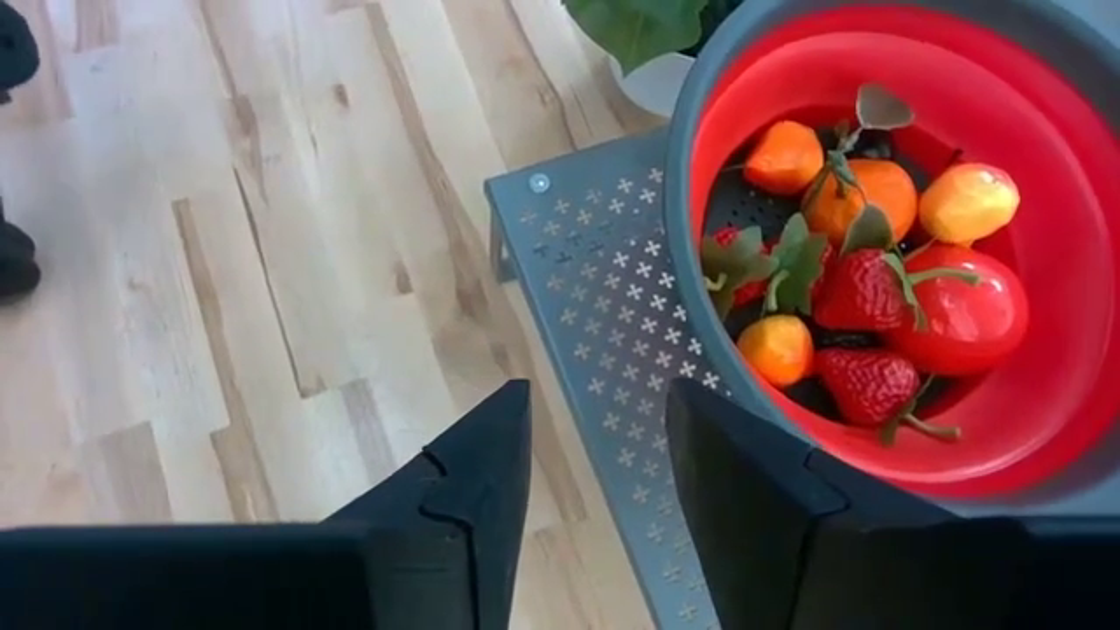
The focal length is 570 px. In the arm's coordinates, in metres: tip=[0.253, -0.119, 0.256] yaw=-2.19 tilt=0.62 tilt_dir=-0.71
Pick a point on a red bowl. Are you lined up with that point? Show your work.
Red bowl: at (1050, 263)
Where the gripper would land, going straight down: (546, 447)
Offset right in the picture ≈ 0.197 m
Offset up in the picture ≈ 0.069 m
Picture right, in the arm's axes = (cos(yaw), sin(yaw)) = (cos(-2.19), sin(-2.19)) = (-0.580, -0.814)
Picture up, in the arm's axes = (-sin(yaw), cos(yaw)) = (0.814, -0.580)
Move = offset right * picture right + offset up * picture up = 0.197 * (-0.580, -0.814) + 0.069 * (0.814, -0.580) = (-0.058, -0.200) m
New position = tip + move = (0.253, -0.119) + (-0.058, -0.200) = (0.195, -0.319) m
Distance to move = sqrt((-0.058)^2 + (-0.200)^2) = 0.208 m
Lined up (within 0.02 m)? 0.208 >= 0.02, so no
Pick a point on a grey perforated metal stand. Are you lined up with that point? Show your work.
Grey perforated metal stand: at (611, 263)
Where the gripper would land, going straight down: (546, 447)
Offset right in the picture ≈ 0.022 m
Offset up in the picture ≈ 0.076 m
Picture right, in the arm's axes = (cos(yaw), sin(yaw)) = (cos(-2.19), sin(-2.19)) = (-0.580, -0.814)
Picture up, in the arm's axes = (-sin(yaw), cos(yaw)) = (0.814, -0.580)
Move = offset right * picture right + offset up * picture up = 0.022 * (-0.580, -0.814) + 0.076 * (0.814, -0.580) = (0.049, -0.062) m
New position = tip + move = (0.253, -0.119) + (0.049, -0.062) = (0.302, -0.181) m
Distance to move = sqrt(0.049^2 + (-0.062)^2) = 0.079 m
Lined up (within 0.02 m)? 0.079 >= 0.02, so no
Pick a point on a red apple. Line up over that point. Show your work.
Red apple: at (961, 315)
Where the gripper would land, going straight down: (546, 447)
Offset right in the picture ≈ 0.152 m
Offset up in the picture ≈ 0.046 m
Picture right, in the arm's axes = (cos(yaw), sin(yaw)) = (cos(-2.19), sin(-2.19)) = (-0.580, -0.814)
Picture up, in the arm's axes = (-sin(yaw), cos(yaw)) = (0.814, -0.580)
Move = offset right * picture right + offset up * picture up = 0.152 * (-0.580, -0.814) + 0.046 * (0.814, -0.580) = (-0.051, -0.150) m
New position = tip + move = (0.253, -0.119) + (-0.051, -0.150) = (0.202, -0.269) m
Distance to move = sqrt((-0.051)^2 + (-0.150)^2) = 0.158 m
Lined up before the move (within 0.02 m)? 0.158 >= 0.02, so no
